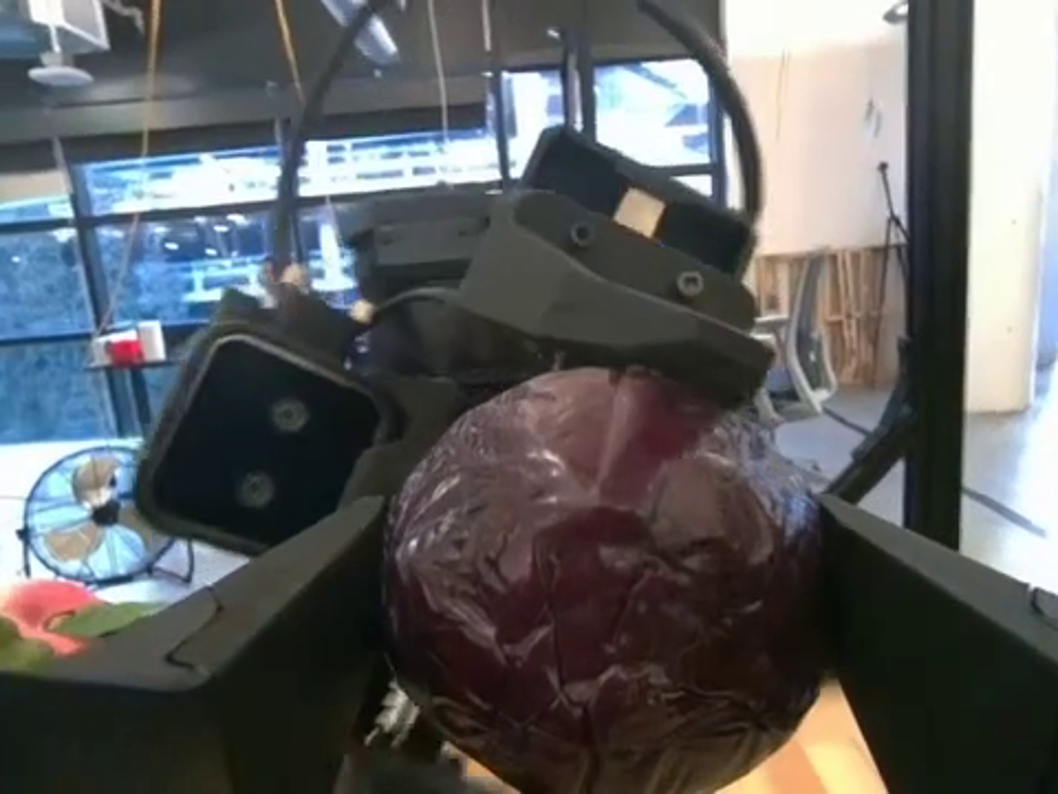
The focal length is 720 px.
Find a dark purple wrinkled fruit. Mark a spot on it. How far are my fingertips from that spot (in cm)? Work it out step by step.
Where the fingertips would meet: at (608, 529), depth ≈ 11.0 cm
Dark purple wrinkled fruit: at (605, 541), depth ≈ 8.3 cm
Forward = object depth − fingertip depth = 8.3 − 11.0 = -2.7 cm
Right of the fingertips ≈ -0.3 cm
Down from the fingertips ≈ -0.3 cm
Straight-line distance = √(forward² + right² + down²) = √((-2.7)² + (-0.3)² + (-0.3)²) = 2.7 cm
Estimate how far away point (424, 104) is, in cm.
457.2
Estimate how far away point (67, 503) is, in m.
2.860
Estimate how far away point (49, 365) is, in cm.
451.7
